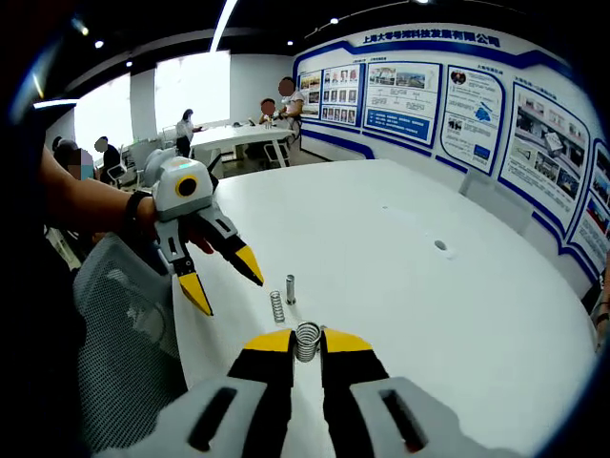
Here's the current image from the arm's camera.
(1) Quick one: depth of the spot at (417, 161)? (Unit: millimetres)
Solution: 2098 mm.
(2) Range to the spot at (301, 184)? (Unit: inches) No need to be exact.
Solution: 28 in.
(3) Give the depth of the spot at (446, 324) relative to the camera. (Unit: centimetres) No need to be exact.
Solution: 26 cm.
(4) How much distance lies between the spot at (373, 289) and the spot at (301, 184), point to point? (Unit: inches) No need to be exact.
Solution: 19 in.
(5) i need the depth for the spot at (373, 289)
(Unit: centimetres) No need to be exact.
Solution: 33 cm.
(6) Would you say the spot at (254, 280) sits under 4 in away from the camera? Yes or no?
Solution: No.
